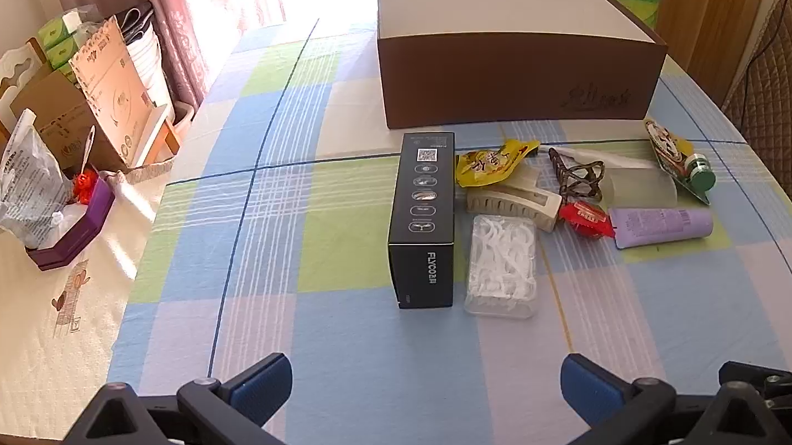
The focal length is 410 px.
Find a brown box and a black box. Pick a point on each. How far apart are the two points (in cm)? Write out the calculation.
Brown box: pixel (467, 48), depth ~ 38.3 cm
Black box: pixel (421, 230), depth ~ 27.3 cm
Offset in the image plane ~ 20.2 cm
Depth offset = 38.3 - 27.3 = 11.0 cm
Distance = sqrt(offset in the image plane**2 + depth offset**2) = sqrt(20.2**2 + 11.0**2) = 23.0 cm
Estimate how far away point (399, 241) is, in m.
0.27
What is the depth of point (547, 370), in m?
0.29
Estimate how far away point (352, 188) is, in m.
0.41
